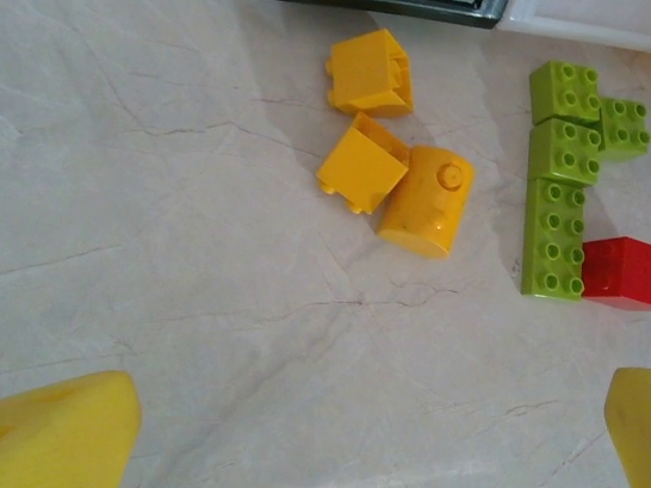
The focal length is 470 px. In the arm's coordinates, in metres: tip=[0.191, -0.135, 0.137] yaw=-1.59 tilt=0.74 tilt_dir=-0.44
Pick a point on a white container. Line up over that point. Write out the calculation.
White container: pixel (553, 6)
Spot straight below the gripper: (273, 353)
Gap right in the image ~ 0.130 m
Gap up in the image ~ 0.171 m
Image right, in the arm's axes = (cos(yaw), sin(yaw)) = (cos(-1.59), sin(-1.59)) = (-0.019, -1.000)
Image up, in the arm's axes = (-sin(yaw), cos(yaw)) = (1.000, -0.019)
Move = gap right * image right + gap up * image up = 0.130 * (-0.019, -1.000) + 0.171 * (1.000, -0.019) = (0.169, -0.133) m
Goal = tip + move = (0.191, -0.135) + (0.169, -0.133) = (0.360, -0.268) m
Distance to move = sqrt(0.169**2 + (-0.133)**2) = 0.215 m
Lined up before the move (within 0.02 m)? 0.215 >= 0.02, so no
